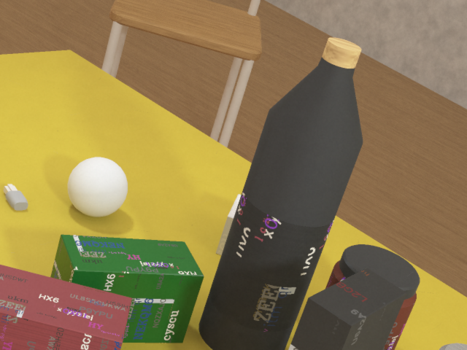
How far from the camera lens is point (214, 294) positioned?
88.7 cm

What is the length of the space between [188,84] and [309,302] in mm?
2968

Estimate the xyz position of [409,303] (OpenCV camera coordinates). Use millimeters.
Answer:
(170, 124, 907)

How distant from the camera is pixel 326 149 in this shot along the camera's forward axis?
31.27 inches

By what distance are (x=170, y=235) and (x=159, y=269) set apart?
22.5 centimetres

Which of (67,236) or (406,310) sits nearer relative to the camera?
(67,236)

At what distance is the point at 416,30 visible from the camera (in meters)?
4.54

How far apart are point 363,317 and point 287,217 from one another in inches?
6.57

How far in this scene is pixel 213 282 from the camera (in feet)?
2.94

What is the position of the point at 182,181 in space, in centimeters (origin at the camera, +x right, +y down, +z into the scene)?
(-6.5, 0.8, 120.3)

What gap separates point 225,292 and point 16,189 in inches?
11.92

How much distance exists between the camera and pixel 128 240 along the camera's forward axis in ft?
2.86

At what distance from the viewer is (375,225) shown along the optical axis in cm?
294.3

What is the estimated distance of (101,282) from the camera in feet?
2.69

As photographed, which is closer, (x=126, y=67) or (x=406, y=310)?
(x=406, y=310)

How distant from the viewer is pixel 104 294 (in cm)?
79.1

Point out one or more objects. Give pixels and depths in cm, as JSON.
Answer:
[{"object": "box", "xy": [138, 276], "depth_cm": 83.0}, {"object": "bottle", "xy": [286, 208], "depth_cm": 81.8}]

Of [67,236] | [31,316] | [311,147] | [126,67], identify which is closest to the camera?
[31,316]
